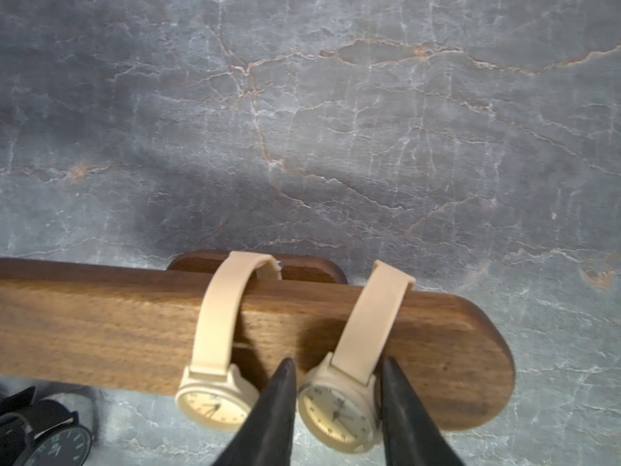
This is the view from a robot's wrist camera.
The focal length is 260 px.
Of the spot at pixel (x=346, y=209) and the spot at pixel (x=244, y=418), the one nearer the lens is the spot at pixel (x=244, y=418).
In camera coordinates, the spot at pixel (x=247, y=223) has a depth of 19.4 cm.
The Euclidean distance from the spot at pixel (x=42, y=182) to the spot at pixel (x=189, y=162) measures 12.4 cm.
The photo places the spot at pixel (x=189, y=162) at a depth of 20.2 cm.
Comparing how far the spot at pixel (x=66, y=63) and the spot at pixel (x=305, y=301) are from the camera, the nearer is the spot at pixel (x=305, y=301).
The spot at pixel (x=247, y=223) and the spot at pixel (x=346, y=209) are 7.2 cm apart.
